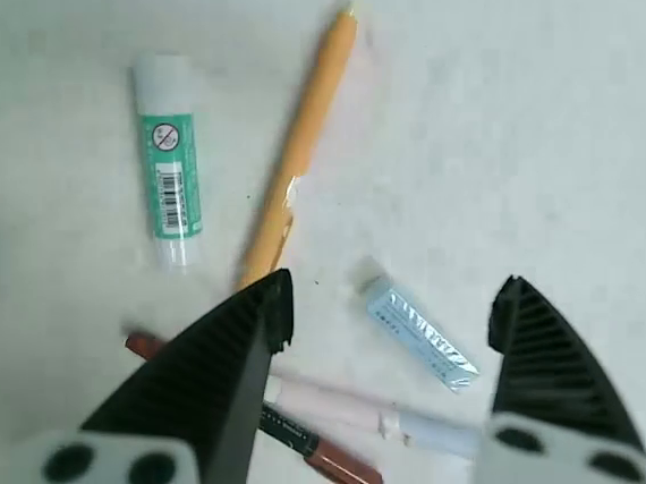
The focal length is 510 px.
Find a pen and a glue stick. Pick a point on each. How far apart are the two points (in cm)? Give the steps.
Pen: pixel (277, 220), depth: about 21.2 cm
Glue stick: pixel (163, 76), depth: about 19.9 cm
Offset in the image plane: about 7.1 cm
Depth offset = 21.2 - 19.9 = 1.3 cm
Straight-line distance = sqrt(offset in the image plane^2 + depth offset^2) = sqrt(7.1^2 + 1.3^2) = 7.2 cm
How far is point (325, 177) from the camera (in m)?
0.212
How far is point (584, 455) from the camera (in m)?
0.071
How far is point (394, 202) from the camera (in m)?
0.214
